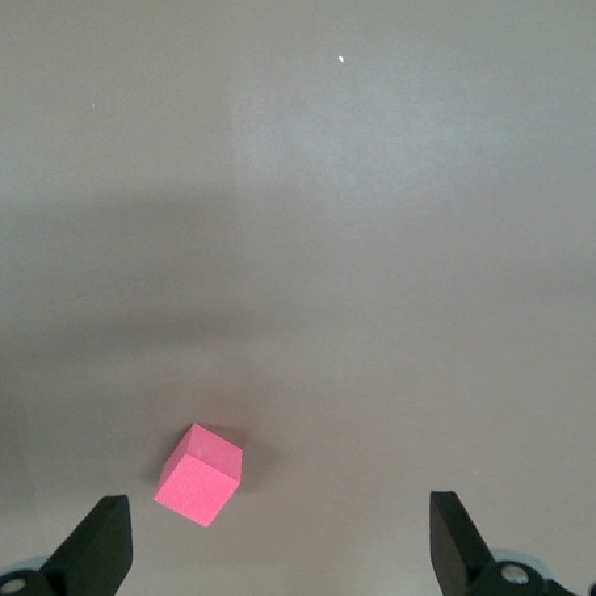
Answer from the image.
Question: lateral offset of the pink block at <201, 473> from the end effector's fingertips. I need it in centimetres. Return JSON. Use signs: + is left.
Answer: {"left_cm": 9.2}

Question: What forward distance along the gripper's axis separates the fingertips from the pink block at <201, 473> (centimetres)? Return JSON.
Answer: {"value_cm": 30.1}

